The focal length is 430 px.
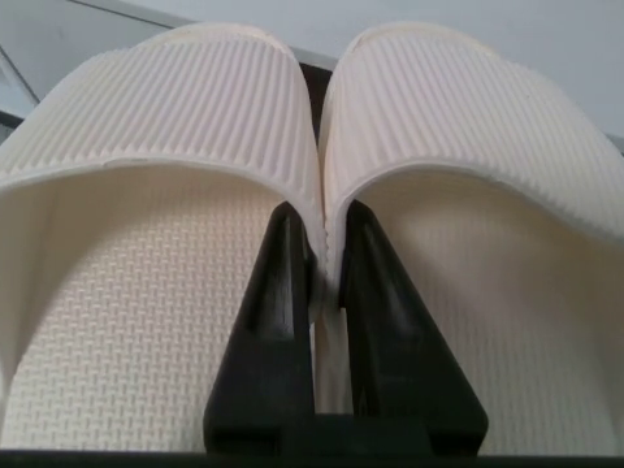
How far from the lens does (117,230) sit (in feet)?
0.480

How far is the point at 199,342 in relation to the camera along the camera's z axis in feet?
0.421

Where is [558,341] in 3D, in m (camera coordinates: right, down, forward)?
(0.073, 0.032, 0.129)

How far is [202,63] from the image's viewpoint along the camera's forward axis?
14.7 cm

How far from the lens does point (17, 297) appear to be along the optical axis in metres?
0.128

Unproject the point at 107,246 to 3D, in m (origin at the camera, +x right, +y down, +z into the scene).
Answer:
(-0.071, 0.004, 0.144)

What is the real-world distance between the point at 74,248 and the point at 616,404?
6.97 inches

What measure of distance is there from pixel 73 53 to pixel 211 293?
1.053 ft

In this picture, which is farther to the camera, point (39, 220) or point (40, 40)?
point (40, 40)

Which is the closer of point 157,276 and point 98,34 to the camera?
point 157,276

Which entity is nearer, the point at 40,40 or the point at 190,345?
the point at 190,345

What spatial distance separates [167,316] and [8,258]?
0.165ft

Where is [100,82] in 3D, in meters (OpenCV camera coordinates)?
(-0.070, -0.050, 0.138)

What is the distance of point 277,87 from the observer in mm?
142

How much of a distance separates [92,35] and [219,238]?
0.898ft

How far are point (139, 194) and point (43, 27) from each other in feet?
0.929

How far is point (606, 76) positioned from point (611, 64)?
0.045 ft

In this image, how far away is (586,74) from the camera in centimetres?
28.7

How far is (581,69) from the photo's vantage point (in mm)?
290

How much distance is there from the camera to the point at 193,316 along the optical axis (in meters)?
0.134

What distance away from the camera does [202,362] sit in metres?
0.124
